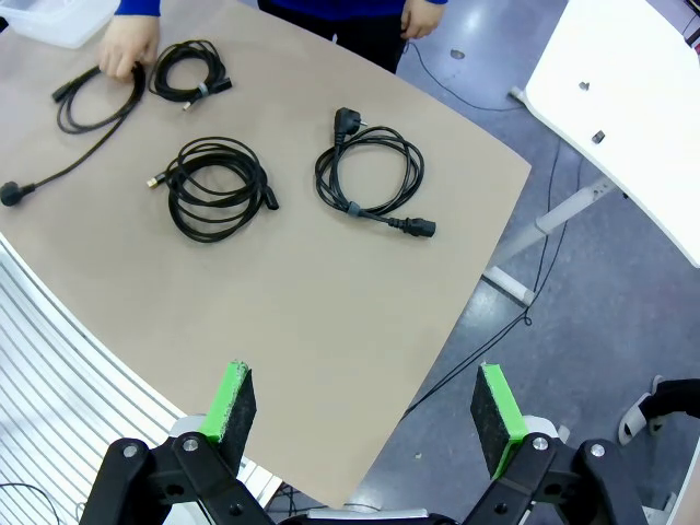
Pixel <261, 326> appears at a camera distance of 47.3 cm.
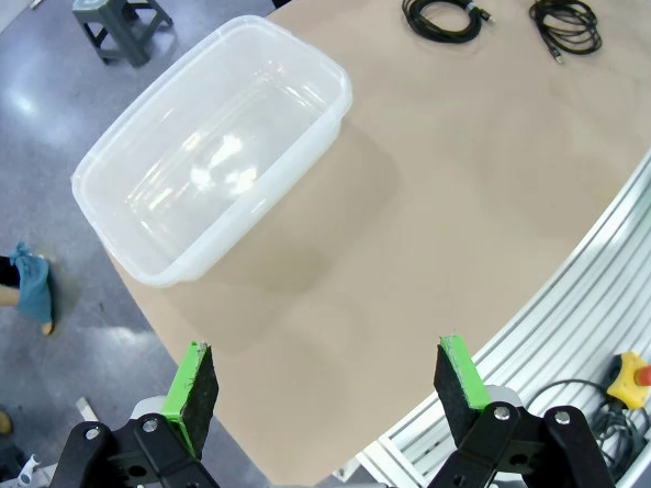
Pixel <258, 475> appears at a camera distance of 126.1 cm.
